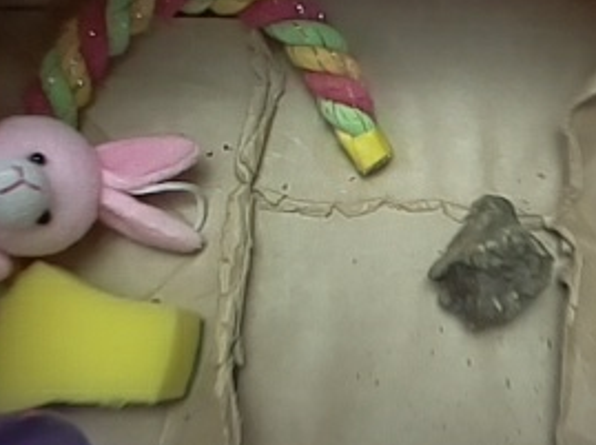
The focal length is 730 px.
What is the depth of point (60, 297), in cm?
19.9
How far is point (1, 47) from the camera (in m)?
0.229
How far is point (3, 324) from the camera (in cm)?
19.9
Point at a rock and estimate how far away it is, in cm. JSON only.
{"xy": [492, 271], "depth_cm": 21.4}
